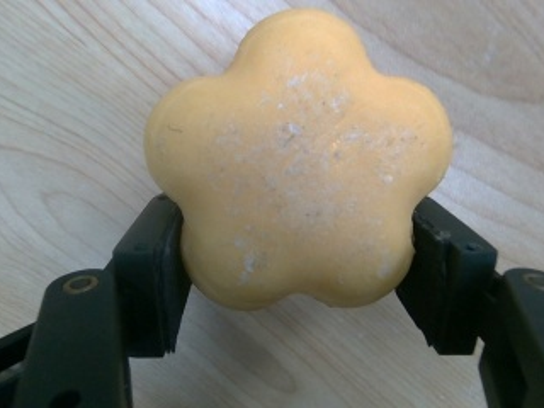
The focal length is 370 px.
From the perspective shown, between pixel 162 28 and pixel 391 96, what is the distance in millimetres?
75

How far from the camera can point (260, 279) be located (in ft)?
0.24

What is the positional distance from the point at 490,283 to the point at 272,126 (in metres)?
0.05

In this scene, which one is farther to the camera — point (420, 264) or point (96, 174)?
point (96, 174)

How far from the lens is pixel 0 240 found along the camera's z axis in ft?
0.38

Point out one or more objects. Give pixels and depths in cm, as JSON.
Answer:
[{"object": "orange flower-shaped soap", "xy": [300, 162], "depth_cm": 6.8}]

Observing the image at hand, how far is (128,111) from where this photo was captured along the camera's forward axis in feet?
0.37

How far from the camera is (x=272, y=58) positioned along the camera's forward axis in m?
0.07

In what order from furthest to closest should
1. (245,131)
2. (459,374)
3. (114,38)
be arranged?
(459,374)
(114,38)
(245,131)

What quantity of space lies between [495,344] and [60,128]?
0.12 m

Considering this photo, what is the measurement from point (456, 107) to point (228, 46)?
74mm

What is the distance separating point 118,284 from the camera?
6.8cm

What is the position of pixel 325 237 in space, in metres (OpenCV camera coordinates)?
(0.010, 0.006, 0.071)

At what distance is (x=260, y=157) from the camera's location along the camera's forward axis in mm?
68

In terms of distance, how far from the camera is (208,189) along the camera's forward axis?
0.227 ft

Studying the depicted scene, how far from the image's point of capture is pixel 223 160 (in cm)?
6.8

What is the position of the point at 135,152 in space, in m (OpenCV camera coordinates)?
(-0.042, -0.016, 0.114)

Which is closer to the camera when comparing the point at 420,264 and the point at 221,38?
the point at 420,264
